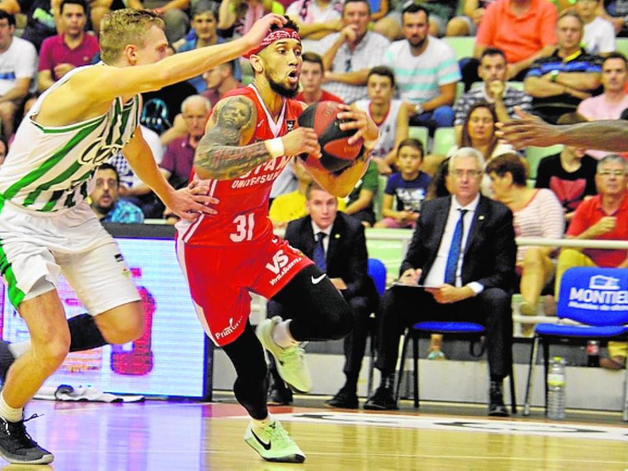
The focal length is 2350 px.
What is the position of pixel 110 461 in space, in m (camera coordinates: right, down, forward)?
(-0.95, 1.05, 10.94)

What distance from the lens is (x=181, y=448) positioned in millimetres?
12104

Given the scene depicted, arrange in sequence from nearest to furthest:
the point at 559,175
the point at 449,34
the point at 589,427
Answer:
the point at 589,427, the point at 559,175, the point at 449,34

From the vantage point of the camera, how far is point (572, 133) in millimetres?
9369

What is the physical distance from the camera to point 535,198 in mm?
19302

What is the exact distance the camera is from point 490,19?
2267 centimetres

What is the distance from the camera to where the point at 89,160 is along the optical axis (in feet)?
36.1

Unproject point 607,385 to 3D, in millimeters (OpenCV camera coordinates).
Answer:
(2311, 1177, 18485)

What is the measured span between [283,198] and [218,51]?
35.4 feet

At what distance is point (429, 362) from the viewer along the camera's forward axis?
63.1 ft

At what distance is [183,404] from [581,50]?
5962mm

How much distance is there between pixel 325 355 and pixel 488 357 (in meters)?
2.46

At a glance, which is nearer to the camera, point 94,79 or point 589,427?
point 94,79

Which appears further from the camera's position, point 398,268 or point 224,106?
point 398,268

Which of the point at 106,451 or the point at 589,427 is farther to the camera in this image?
the point at 589,427

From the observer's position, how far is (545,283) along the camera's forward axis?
1912cm

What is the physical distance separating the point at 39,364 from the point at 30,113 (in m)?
1.20

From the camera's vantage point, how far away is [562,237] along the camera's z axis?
1899cm

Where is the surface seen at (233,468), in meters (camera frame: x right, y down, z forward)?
(-0.37, 1.07, 10.76)

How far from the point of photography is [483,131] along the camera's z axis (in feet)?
64.4

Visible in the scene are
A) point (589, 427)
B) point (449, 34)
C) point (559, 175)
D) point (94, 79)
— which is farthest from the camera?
point (449, 34)

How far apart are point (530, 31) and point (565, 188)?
3.28 metres

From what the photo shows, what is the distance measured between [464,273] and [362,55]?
5562 millimetres
